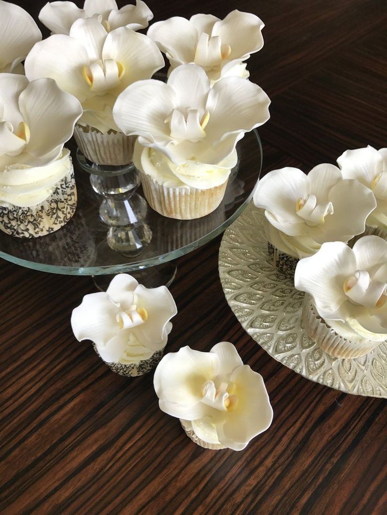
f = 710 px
<question>Checking: how far is the white buttercream frosting at (182, 171) from my camera right now?
1. 84.5 centimetres
2. 52.0 centimetres</question>
<answer>2</answer>
<question>What's the camera's distance to the orchid flower center at (187, 124)?
1. 77.7 centimetres
2. 121.6 centimetres
3. 49.6 centimetres</question>
<answer>3</answer>
<question>How far into the scene is the orchid petal at (45, 115), counting from the camera?
1. 74.9 centimetres
2. 22.4 centimetres
3. 50.1 centimetres
4. 33.5 centimetres</question>
<answer>3</answer>
<question>Which one is more distant from the lens: the surface at (127, 216) or the cupcake at (189, 136)?
1. the surface at (127, 216)
2. the cupcake at (189, 136)</question>
<answer>1</answer>
